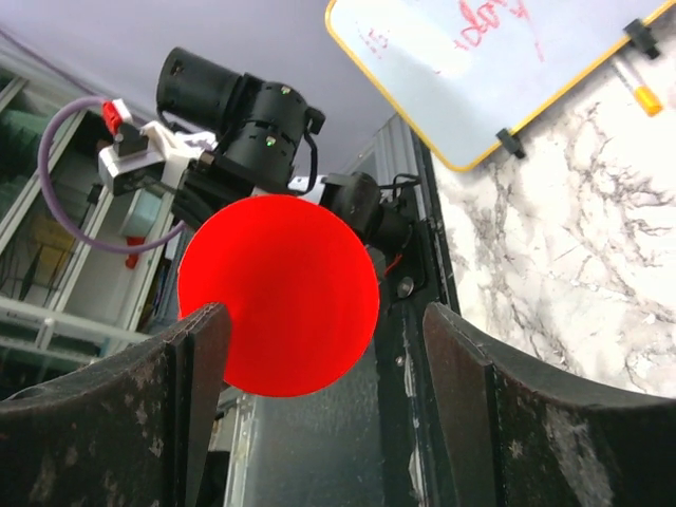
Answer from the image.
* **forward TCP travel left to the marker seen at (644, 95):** 28.0 cm
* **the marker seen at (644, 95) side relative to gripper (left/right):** Right
